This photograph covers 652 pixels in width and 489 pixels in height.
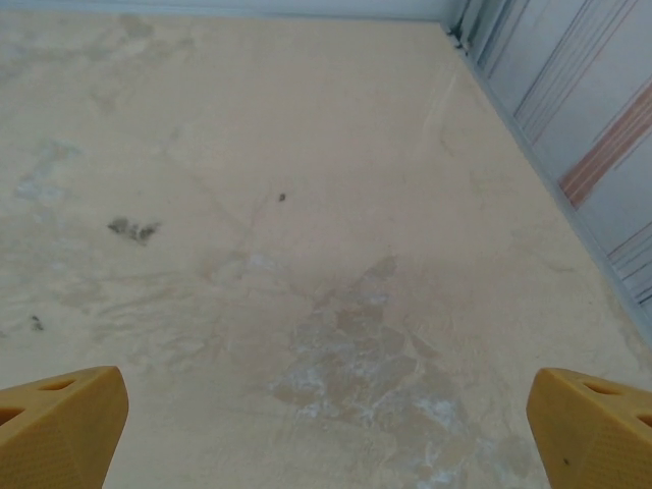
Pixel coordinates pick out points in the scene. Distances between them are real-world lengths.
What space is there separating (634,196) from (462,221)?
16.0 cm

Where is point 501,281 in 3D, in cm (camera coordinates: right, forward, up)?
(12.0, 27.0, -2.7)

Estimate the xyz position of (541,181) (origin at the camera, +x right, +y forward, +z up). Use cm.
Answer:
(18.2, 33.3, 5.0)

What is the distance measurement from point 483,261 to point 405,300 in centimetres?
6.8

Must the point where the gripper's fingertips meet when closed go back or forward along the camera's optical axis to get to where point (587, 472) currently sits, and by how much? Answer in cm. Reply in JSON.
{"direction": "back", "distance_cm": 1.9}

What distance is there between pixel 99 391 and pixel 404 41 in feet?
1.48

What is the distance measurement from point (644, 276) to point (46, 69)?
1.720 feet

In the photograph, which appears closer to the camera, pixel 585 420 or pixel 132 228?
pixel 585 420

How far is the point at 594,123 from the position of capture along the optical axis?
35.9cm

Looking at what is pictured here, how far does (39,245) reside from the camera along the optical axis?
0.24 metres

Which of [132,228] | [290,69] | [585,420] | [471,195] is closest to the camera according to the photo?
[585,420]

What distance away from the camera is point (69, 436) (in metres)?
0.08

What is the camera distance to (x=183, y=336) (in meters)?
0.22

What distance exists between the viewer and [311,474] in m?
0.19

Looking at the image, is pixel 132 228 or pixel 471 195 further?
pixel 471 195

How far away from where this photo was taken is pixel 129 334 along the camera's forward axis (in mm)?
217

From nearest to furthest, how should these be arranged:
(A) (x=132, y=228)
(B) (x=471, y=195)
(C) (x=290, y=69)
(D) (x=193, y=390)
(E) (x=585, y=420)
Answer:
(E) (x=585, y=420) < (D) (x=193, y=390) < (A) (x=132, y=228) < (B) (x=471, y=195) < (C) (x=290, y=69)

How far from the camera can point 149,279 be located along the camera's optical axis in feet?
0.78

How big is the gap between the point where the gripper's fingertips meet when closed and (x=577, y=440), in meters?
0.05

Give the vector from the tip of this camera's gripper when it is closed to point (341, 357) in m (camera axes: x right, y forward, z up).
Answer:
(0.010, 0.132, -0.031)

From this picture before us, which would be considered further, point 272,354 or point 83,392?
point 272,354

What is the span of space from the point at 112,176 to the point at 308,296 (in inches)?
6.35

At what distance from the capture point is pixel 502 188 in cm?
32.2

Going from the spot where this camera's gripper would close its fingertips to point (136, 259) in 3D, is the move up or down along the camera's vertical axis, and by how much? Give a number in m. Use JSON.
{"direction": "up", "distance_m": 0.023}

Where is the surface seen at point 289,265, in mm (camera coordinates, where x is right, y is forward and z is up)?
(-21, 255, -15)

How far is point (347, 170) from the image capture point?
31.0 centimetres

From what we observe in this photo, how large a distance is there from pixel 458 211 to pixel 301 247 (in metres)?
0.12
